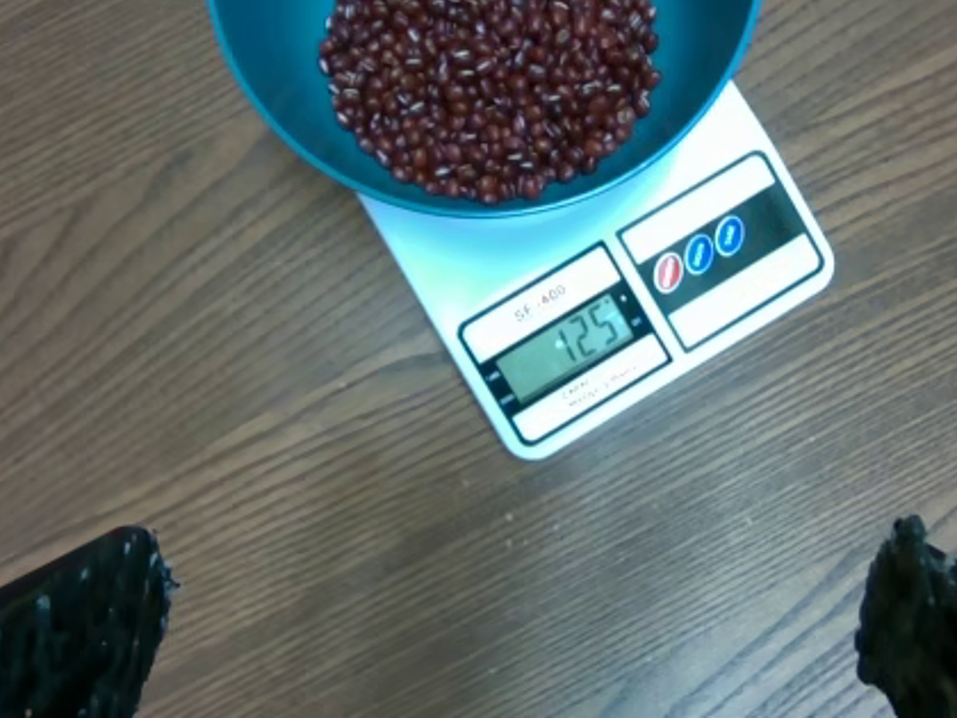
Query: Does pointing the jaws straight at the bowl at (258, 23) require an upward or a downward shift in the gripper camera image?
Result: Should be up.
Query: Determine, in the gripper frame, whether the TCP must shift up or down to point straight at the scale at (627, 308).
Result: In the gripper frame, the vertical direction toward the scale at (627, 308) is down.
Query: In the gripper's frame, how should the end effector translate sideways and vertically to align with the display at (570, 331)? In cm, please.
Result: The gripper should go 1.7 cm right and 6.5 cm down.
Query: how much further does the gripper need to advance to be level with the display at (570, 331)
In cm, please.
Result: Close to 18.9 cm.
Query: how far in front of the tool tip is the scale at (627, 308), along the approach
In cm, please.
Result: The scale at (627, 308) is 19.3 cm ahead.
